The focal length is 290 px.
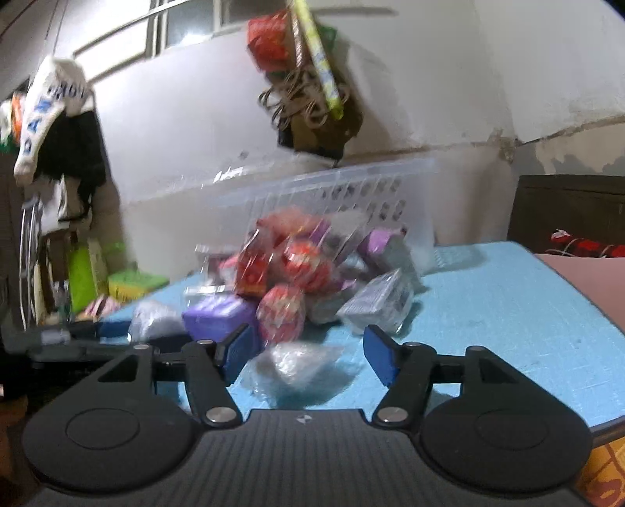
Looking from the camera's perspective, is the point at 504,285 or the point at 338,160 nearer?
the point at 504,285

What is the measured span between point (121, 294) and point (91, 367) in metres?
1.096

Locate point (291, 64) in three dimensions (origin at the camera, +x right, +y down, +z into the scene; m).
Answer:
(-0.059, -0.656, 0.810)

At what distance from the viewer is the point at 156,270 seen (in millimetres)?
1165

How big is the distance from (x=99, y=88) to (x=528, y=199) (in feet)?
6.738

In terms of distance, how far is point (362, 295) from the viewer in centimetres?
21.6

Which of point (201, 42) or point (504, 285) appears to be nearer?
point (504, 285)

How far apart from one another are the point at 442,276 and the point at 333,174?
0.162 meters

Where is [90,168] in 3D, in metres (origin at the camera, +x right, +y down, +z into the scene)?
(-0.949, -0.401, 0.954)

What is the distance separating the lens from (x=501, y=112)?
966 mm

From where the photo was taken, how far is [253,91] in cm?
101.0

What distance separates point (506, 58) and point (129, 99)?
1745 mm

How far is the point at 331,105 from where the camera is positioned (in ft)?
2.495

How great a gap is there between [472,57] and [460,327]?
4.486 feet

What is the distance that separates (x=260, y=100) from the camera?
851 millimetres

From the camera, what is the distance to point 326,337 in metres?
0.218

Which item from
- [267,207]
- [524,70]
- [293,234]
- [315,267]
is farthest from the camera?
[524,70]

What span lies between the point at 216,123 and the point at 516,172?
1.316 meters

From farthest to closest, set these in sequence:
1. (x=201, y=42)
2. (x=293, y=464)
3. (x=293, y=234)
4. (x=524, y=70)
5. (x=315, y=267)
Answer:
1. (x=201, y=42)
2. (x=524, y=70)
3. (x=293, y=234)
4. (x=315, y=267)
5. (x=293, y=464)

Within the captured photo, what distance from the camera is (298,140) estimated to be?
84.8 cm

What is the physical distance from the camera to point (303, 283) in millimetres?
215

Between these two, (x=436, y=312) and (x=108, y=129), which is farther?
(x=108, y=129)

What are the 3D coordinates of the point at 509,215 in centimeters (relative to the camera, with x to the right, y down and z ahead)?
(88.8, -20.4, 105.9)
